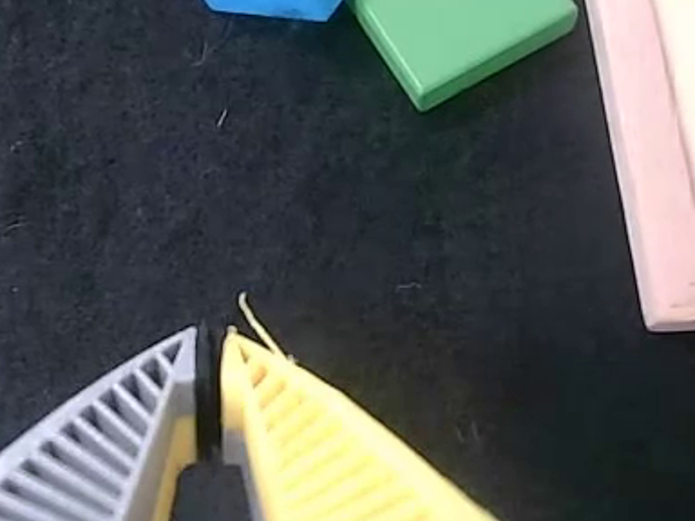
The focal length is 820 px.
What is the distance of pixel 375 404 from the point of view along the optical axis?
0.16m

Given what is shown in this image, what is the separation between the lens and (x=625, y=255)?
162 millimetres

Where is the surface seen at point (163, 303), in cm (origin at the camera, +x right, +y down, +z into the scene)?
(-3.8, 0.9, 16.6)

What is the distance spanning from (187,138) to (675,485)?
114mm

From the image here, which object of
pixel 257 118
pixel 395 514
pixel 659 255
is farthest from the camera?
pixel 257 118

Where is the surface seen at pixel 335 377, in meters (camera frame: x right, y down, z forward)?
(-0.002, 0.022, 0.160)

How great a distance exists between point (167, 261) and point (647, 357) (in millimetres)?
93

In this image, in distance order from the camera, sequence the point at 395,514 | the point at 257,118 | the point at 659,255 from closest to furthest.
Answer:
the point at 395,514 → the point at 659,255 → the point at 257,118

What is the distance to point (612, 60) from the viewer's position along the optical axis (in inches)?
6.48

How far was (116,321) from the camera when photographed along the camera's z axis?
0.17 meters

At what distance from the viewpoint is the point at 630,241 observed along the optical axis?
0.16 meters

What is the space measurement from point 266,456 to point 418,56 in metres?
0.10

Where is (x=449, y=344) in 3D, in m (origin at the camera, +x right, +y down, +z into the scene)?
(0.019, 0.016, 0.160)

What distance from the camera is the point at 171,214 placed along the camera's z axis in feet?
0.56

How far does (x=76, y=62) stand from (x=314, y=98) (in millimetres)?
57

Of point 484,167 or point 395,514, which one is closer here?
point 395,514

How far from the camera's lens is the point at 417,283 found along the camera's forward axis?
164 mm

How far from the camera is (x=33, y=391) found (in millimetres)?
164

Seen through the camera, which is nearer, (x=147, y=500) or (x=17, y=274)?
(x=147, y=500)

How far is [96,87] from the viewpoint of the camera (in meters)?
0.18

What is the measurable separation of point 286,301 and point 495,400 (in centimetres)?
4.3
